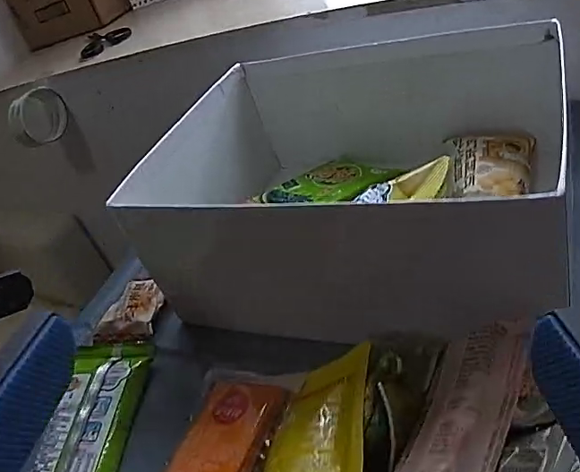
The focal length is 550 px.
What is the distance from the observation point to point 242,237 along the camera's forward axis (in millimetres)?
325

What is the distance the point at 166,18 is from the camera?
2.405ft

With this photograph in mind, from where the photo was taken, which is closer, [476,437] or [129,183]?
[476,437]

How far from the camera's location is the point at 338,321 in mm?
349

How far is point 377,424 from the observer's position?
0.860ft

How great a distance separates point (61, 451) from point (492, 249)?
1.015 ft

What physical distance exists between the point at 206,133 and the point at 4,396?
0.391m

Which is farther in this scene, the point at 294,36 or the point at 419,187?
the point at 294,36

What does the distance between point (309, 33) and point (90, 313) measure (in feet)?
1.135

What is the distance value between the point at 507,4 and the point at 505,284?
11.35 inches

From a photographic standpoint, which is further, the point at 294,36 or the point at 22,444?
the point at 294,36

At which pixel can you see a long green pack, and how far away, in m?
(83, 428), 0.354 m

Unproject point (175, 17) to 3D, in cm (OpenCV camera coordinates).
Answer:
(-16.1, -30.1, 71.3)

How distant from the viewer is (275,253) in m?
0.324

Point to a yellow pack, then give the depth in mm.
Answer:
(316,459), 270 mm

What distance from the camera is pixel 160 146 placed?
0.411 metres

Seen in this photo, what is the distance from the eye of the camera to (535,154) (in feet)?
1.366

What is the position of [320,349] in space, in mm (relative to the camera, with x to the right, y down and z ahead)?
(21, 77, 367)

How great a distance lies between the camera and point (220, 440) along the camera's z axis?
1.029 ft

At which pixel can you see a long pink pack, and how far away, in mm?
[441, 468], 229 mm
